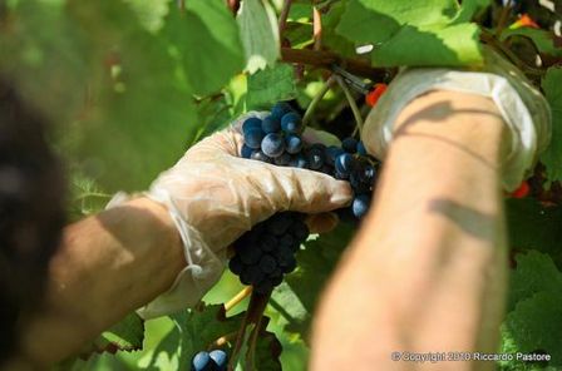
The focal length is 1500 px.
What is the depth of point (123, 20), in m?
0.796
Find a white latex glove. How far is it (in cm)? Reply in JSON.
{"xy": [228, 208], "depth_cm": 109.8}
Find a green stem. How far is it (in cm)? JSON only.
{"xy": [351, 105], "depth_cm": 109.0}
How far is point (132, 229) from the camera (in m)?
1.079
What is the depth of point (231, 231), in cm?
110.8
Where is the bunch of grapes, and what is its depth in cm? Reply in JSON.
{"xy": [290, 227], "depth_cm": 111.4}
